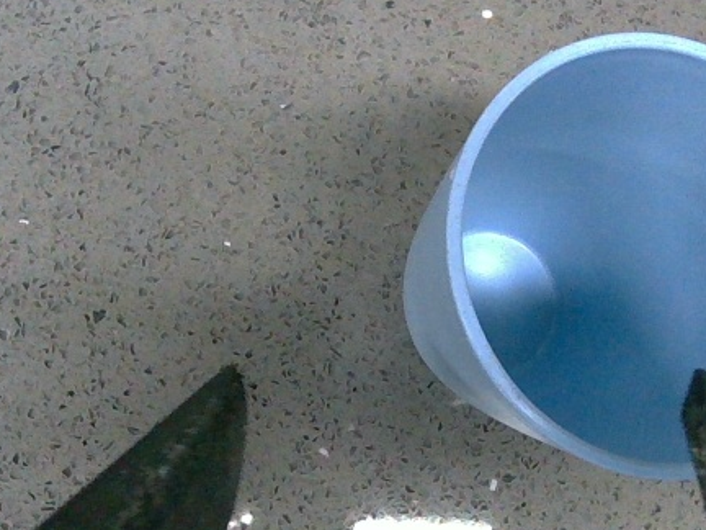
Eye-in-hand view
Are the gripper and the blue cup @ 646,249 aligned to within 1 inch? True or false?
False.
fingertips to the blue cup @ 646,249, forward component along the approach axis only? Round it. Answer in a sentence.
The approach depth from the fingertips to the blue cup @ 646,249 is about 3 inches.
